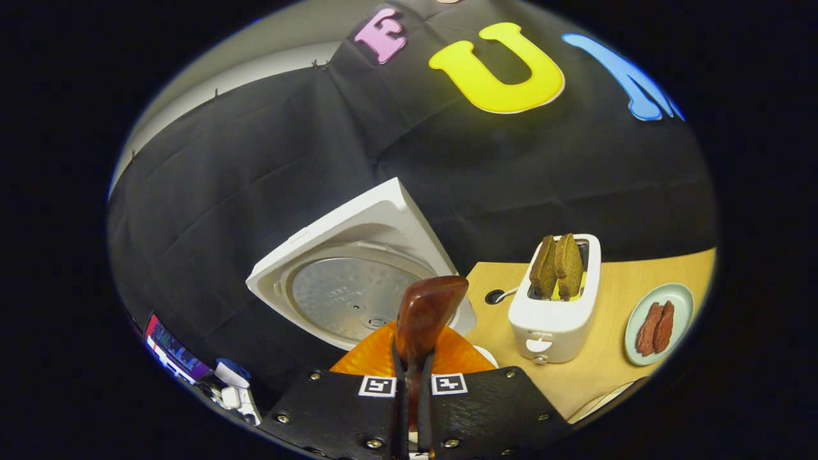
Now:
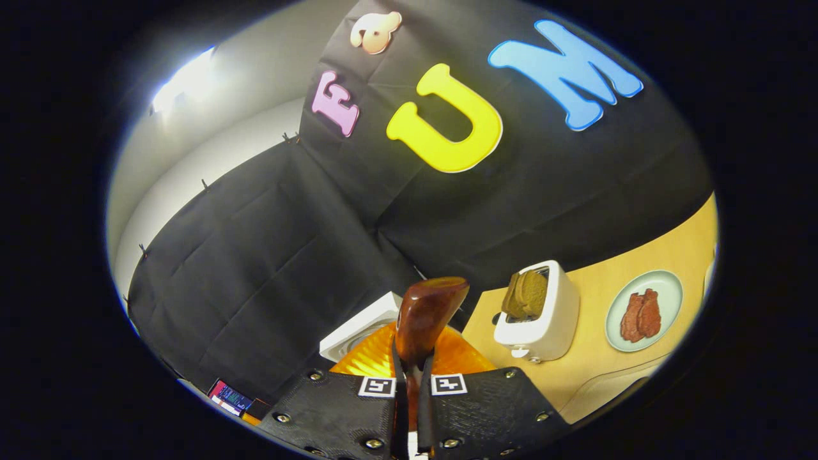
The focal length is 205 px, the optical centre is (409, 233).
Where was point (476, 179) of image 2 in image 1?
[514, 130]
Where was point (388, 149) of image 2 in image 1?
[423, 79]
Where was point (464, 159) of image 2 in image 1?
[511, 102]
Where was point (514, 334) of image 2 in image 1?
[537, 316]
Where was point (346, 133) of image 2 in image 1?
[382, 60]
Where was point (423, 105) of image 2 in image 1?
[481, 46]
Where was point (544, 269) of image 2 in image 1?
[581, 243]
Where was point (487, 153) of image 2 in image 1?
[540, 102]
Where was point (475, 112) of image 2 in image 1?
[537, 65]
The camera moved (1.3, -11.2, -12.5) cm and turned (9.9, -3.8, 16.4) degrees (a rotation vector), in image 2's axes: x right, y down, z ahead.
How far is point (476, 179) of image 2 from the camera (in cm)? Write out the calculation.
Same point in image 1: (514, 130)
Lens distortion: too large to triangulate
Depth ≈ 52.4 cm
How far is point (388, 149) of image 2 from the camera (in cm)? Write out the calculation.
Same point in image 1: (423, 79)
Lens distortion: too large to triangulate
Depth ≈ 63.6 cm
